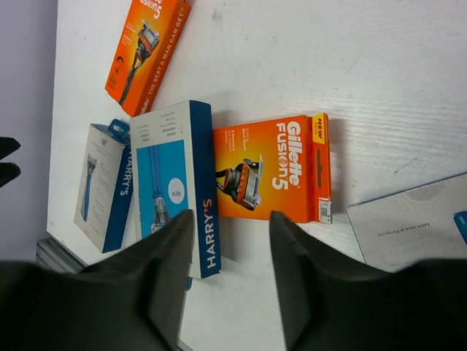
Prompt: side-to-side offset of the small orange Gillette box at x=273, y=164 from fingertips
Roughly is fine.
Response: Right: 4 centimeters.

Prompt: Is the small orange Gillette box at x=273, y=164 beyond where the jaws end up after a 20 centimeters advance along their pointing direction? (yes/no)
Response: No.

